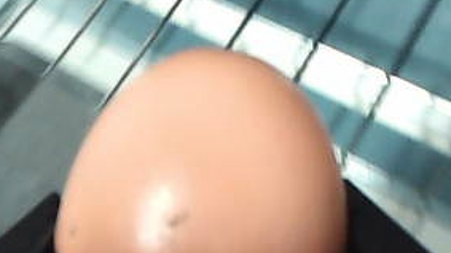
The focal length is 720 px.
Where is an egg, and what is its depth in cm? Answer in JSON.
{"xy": [203, 218], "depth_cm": 8.7}
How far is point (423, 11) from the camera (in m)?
0.28
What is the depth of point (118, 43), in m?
0.32
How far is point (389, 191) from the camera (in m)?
0.25
